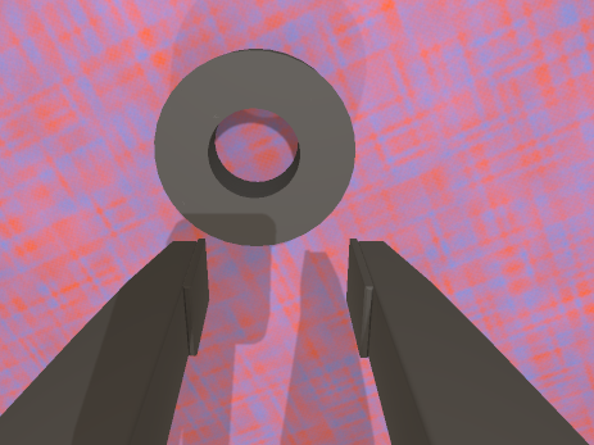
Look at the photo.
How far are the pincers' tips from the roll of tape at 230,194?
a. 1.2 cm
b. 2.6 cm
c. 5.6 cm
c.
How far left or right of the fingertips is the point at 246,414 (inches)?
left: 0.5 in
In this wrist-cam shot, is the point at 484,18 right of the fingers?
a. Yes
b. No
a.
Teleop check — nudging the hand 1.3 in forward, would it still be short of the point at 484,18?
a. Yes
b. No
a.
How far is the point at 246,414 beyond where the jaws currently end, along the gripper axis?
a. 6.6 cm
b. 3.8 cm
a.
